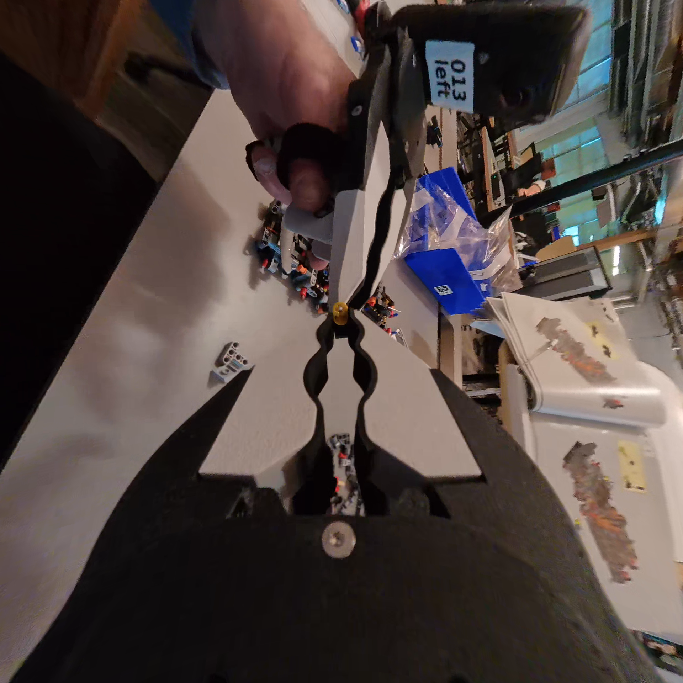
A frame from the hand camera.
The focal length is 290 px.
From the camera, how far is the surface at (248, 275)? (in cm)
28.7
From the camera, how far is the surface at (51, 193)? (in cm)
21.3
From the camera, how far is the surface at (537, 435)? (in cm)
40.1
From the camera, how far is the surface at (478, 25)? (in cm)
14.6
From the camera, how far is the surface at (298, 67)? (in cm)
15.6
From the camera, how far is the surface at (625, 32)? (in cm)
451.3
